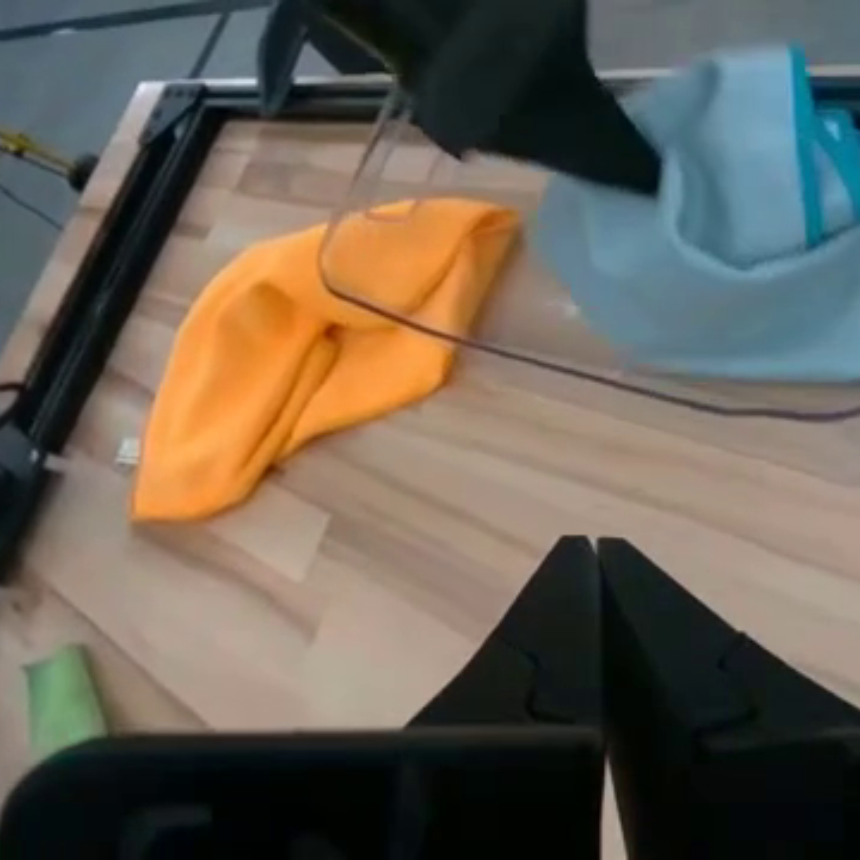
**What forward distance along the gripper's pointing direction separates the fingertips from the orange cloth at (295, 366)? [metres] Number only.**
0.350

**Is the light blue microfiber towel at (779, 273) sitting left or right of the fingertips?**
right

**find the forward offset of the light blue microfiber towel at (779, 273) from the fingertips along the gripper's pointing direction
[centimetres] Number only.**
19.8

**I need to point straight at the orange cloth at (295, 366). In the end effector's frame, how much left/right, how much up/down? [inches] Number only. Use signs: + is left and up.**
[6.0, -2.7]

